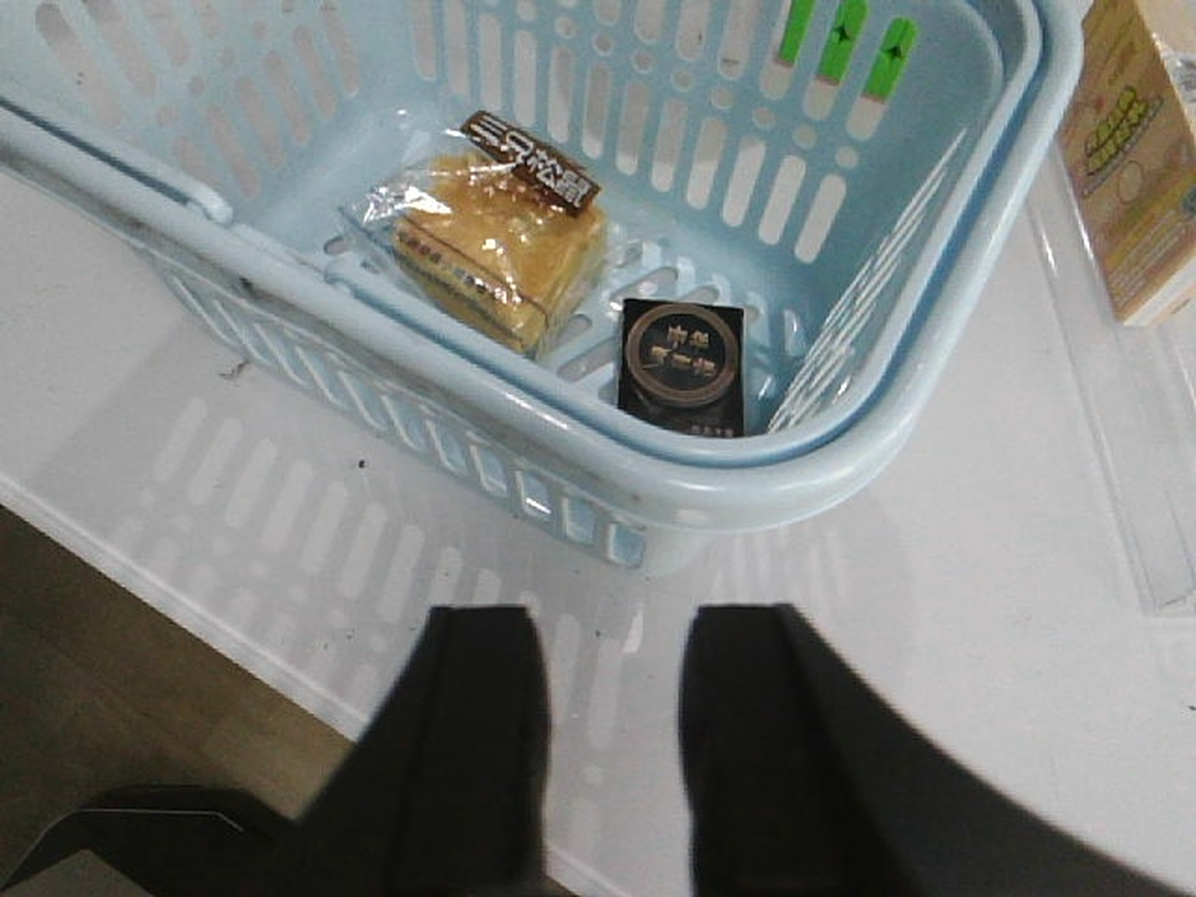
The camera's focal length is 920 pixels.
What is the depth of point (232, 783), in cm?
102.3
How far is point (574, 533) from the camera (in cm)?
36.8
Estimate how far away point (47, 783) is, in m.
1.016
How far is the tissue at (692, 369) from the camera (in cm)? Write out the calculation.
Actual size ≈ 5.4 cm
Endpoints: (617, 369), (742, 369)
Size in pixels = 742 − 617 = 125 px
Depth = focal length × actual size ÷ size in pixels = 920 × 5.4 ÷ 125 = 39.7 cm
